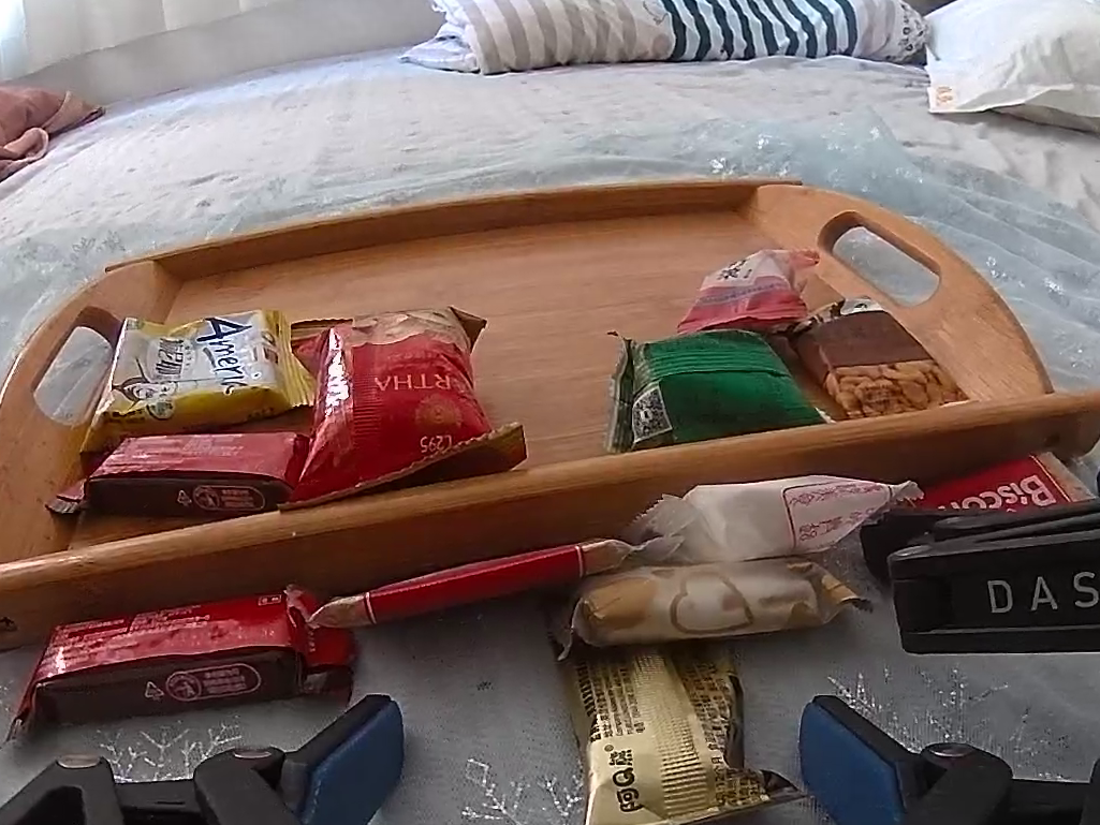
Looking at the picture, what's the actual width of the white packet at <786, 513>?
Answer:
Side to side, the width of the white packet at <786, 513> is about 17 millimetres.
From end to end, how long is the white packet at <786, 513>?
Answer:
From one end to the other, the white packet at <786, 513> is roughly 60 millimetres.
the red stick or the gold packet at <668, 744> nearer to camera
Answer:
Measured from the camera, the closer of the red stick and the gold packet at <668, 744> is the gold packet.
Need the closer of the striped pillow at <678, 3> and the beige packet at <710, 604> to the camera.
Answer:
When the striped pillow at <678, 3> and the beige packet at <710, 604> are compared by distance to the camera, the closer is the beige packet.
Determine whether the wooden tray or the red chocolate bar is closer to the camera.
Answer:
In this photo, of the wooden tray and the red chocolate bar, the one closer to the camera is the red chocolate bar.
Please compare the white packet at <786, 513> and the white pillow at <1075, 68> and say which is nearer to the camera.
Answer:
Looking at the white packet at <786, 513> and the white pillow at <1075, 68>, the camera sits closer to the white packet.
